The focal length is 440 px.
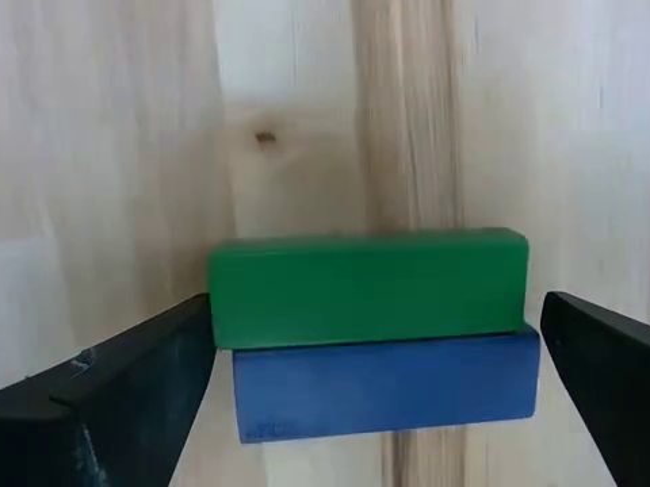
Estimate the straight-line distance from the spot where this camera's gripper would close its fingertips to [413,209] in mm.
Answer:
28

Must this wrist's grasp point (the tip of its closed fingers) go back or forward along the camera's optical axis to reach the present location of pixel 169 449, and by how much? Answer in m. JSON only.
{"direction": "back", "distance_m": 0.024}

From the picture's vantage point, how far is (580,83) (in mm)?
108

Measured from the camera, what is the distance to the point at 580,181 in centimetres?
11.4

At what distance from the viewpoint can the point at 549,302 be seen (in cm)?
10.3

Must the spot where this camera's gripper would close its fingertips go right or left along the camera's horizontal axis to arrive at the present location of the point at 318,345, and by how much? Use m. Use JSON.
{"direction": "left", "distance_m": 0.018}

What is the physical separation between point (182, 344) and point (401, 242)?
0.051 metres

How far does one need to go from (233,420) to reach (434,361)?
0.058 metres

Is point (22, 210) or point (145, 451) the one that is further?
point (22, 210)

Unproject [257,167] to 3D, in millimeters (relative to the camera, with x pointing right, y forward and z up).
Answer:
(-16, 109, 19)

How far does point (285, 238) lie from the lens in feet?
0.370

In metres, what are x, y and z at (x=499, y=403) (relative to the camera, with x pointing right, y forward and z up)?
(0.043, 0.107, -0.040)

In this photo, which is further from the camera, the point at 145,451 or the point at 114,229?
the point at 114,229

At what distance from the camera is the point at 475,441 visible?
128 millimetres

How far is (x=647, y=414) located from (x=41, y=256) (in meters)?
0.134

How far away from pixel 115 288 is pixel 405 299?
0.073 metres

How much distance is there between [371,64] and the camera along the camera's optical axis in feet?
0.347

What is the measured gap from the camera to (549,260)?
0.117m

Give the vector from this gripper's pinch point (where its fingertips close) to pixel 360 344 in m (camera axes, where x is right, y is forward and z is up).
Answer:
(-0.008, -0.005, -0.006)

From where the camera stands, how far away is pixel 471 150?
4.36 inches

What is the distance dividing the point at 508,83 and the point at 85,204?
0.109 meters

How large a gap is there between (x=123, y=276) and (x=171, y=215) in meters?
0.020

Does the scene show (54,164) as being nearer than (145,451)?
No

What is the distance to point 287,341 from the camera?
10.2cm

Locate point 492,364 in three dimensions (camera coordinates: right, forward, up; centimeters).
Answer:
(4.1, 10.5, -2.9)
